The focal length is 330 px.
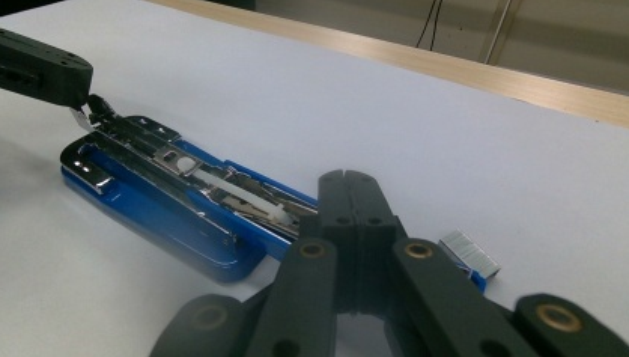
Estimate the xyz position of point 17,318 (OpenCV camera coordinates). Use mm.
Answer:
(-118, 56, 130)

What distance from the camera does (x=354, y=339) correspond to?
4.83 inches

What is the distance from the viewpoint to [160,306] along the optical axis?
0.133 m

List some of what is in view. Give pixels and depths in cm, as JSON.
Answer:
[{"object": "channel", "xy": [226, 186], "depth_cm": 13.7}]

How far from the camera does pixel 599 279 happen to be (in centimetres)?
13.9

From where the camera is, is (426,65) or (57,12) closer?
(426,65)

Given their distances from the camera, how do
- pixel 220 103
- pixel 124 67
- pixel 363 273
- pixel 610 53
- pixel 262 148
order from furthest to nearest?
pixel 610 53
pixel 124 67
pixel 220 103
pixel 262 148
pixel 363 273

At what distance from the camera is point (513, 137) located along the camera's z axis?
0.692 feet

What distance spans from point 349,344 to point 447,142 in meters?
0.141

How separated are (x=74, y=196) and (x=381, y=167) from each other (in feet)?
0.560

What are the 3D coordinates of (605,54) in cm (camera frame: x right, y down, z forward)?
(95.1, -40.4, 105.8)

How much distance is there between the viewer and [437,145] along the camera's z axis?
8.10 inches

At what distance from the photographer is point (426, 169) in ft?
0.623

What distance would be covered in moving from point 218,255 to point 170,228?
0.029m

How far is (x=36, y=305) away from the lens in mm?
133

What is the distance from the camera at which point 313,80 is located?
26.8 cm

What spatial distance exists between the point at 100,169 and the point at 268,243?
108mm
